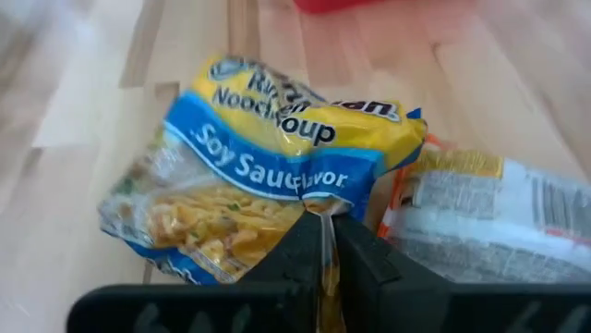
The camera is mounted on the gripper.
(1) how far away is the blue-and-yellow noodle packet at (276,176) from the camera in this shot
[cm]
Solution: Approximately 11 cm.
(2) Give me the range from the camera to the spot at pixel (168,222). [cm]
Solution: Approximately 11 cm.
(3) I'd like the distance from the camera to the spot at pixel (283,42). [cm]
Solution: Approximately 22 cm.
